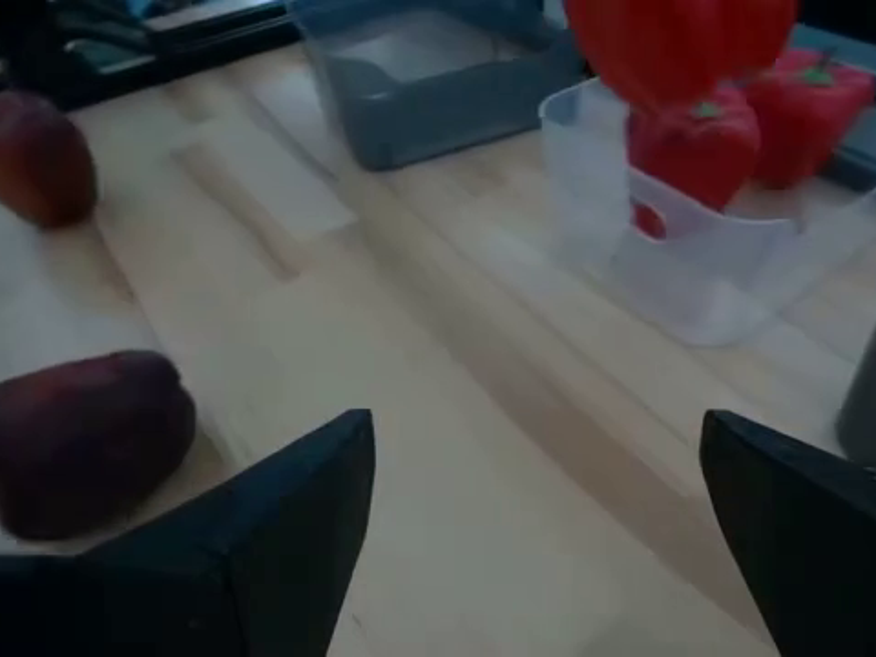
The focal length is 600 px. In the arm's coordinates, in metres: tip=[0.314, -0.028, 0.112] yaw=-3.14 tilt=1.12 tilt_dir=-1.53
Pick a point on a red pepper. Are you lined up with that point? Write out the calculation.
Red pepper: pixel (809, 97)
Going straight down, the gripper lands at: (552, 645)
Error right in the image ≈ 0.154 m
Error up in the image ≈ 0.246 m
Image right, in the arm's axes = (cos(yaw), sin(yaw)) = (cos(-3.14), sin(-3.14)) = (-1.000, -0.002)
Image up, in the arm's axes = (-sin(yaw), cos(yaw)) = (0.002, -1.000)
Move = error right * image right + error up * image up = 0.154 * (-1.000, -0.002) + 0.246 * (0.002, -1.000) = (-0.154, -0.246) m
Goal = tip + move = (0.314, -0.028) + (-0.154, -0.246) = (0.160, -0.274) m
Length of the move = sqrt((-0.154)^2 + (-0.246)^2) = 0.290 m
Lined up (within 0.02 m)? 0.290 >= 0.02, so no
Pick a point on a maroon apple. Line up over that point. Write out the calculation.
Maroon apple: pixel (15, 139)
Going straight down, the gripper lands at: (552, 645)
Error right in the image ≈ -0.287 m
Error up in the image ≈ 0.247 m
Image right, in the arm's axes = (cos(yaw), sin(yaw)) = (cos(-3.14), sin(-3.14)) = (-1.000, -0.002)
Image up, in the arm's axes = (-sin(yaw), cos(yaw)) = (0.002, -1.000)
Move = error right * image right + error up * image up = -0.287 * (-1.000, -0.002) + 0.247 * (0.002, -1.000) = (0.287, -0.246) m
Goal = tip + move = (0.314, -0.028) + (0.287, -0.246) = (0.601, -0.274) m
Length of the move = sqrt(0.287^2 + (-0.246)^2) = 0.378 m
Lined up before moving (within 0.02 m)? 0.378 >= 0.02, so no
